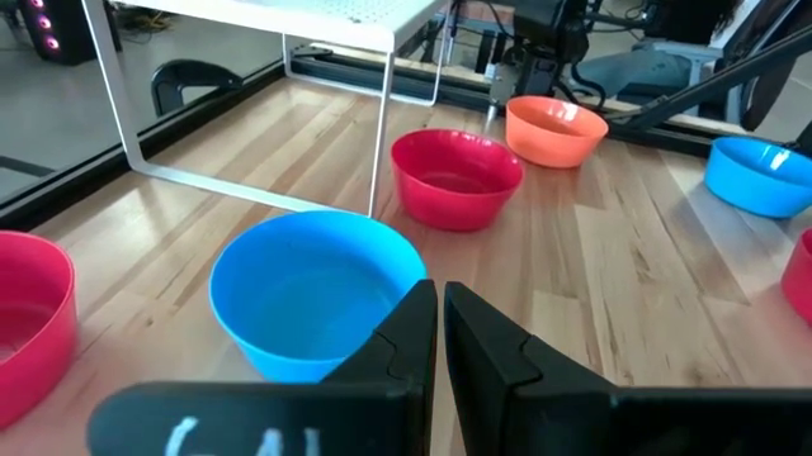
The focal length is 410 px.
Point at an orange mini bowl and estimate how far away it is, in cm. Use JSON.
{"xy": [562, 122], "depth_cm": 51.3}
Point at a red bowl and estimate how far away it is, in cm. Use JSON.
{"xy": [458, 171], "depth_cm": 42.3}
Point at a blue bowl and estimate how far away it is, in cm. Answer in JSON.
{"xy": [314, 274], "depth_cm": 28.4}
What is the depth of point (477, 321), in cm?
8.1
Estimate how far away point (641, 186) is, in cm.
46.7
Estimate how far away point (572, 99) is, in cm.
56.2
